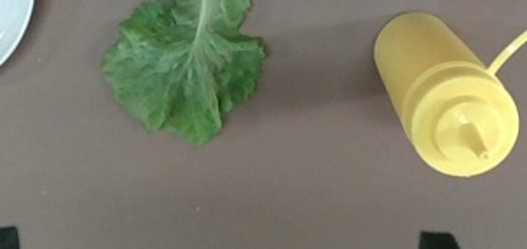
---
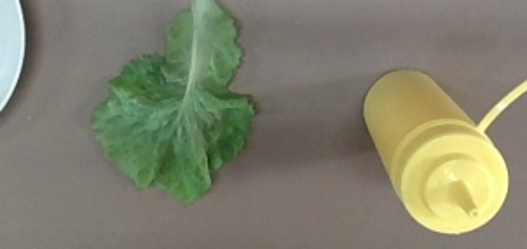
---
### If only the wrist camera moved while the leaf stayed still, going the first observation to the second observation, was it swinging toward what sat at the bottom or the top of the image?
the top

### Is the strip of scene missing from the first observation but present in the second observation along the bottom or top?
top

